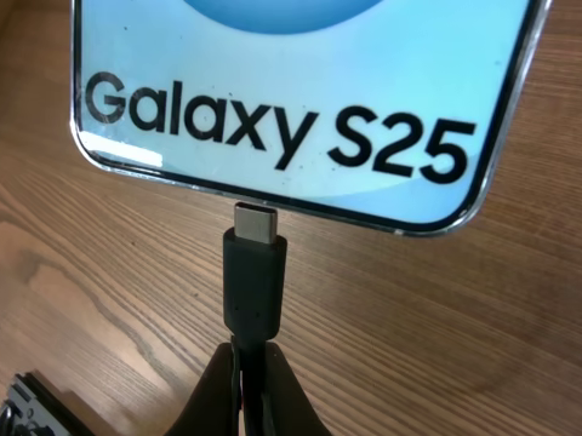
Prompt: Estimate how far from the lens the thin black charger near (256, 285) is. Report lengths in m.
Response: about 0.084 meters

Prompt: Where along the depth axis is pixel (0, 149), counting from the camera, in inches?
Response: about 21.7 inches

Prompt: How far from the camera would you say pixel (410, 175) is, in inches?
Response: about 2.5 inches

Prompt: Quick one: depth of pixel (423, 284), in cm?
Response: about 32.4 centimeters

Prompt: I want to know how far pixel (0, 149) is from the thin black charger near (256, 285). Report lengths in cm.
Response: about 65.0 centimeters

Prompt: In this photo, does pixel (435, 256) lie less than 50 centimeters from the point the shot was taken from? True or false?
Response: true

